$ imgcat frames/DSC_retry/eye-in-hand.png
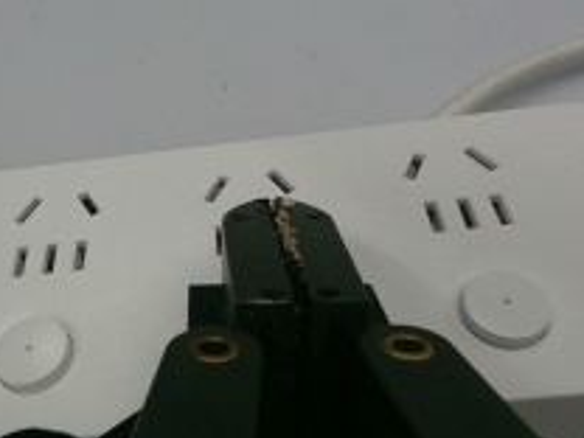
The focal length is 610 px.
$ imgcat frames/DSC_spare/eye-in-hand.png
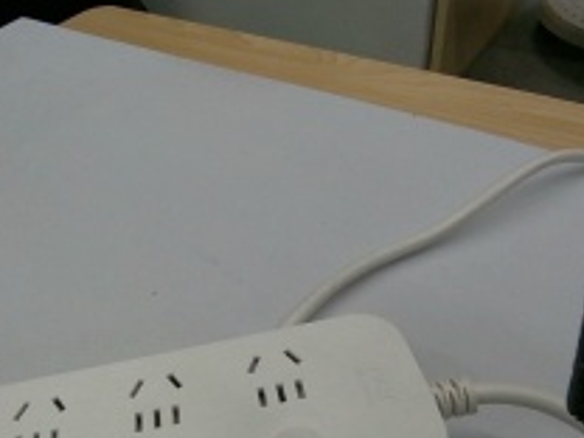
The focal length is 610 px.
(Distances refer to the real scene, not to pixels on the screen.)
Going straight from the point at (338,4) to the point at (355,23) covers 62 mm.
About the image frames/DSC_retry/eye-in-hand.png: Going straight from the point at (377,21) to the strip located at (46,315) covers 187 mm.
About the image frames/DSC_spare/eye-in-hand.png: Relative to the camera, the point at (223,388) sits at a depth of 202 mm.
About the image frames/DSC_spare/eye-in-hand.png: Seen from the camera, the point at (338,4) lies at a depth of 1509 mm.
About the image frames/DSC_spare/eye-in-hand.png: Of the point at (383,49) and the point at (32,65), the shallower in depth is the point at (32,65).
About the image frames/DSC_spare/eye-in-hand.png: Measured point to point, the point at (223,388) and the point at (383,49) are 1428 mm apart.
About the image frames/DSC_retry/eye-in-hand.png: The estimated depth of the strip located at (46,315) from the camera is 107 mm.
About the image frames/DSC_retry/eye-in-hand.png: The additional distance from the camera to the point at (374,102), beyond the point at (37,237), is 90 mm.
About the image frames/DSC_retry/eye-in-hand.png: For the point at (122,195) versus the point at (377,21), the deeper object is the point at (377,21).
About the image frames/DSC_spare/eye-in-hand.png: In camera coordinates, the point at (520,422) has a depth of 237 mm.
